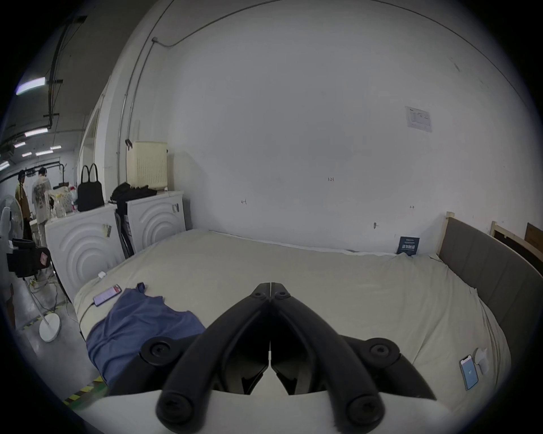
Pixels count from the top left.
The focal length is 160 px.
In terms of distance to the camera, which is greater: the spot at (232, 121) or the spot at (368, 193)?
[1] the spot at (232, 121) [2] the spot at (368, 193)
[1]
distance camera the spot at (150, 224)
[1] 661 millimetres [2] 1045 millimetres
[2]
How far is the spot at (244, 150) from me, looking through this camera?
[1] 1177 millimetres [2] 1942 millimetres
[1]
